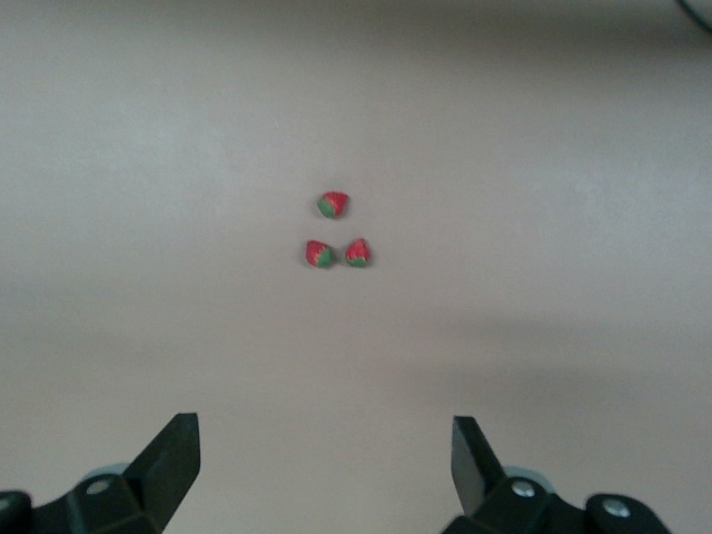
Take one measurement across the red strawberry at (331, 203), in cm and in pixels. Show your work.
Real size ≈ 3.4 cm
Edges: (319, 199), (344, 208)
Size in pixels = sqrt((344 - 319)^2 + (208 - 199)^2) = 27 px
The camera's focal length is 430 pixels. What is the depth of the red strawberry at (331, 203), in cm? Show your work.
Depth = focal length * real size / size in pixels = 430 * 3.4 / 27 = 54.1 cm
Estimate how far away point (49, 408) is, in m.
0.585
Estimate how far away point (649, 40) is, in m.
0.527
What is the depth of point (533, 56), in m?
0.530
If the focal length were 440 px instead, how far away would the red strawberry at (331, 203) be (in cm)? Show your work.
Depth = focal length * real size / size in pixels = 440 * 3.4 / 27 = 55.4 cm
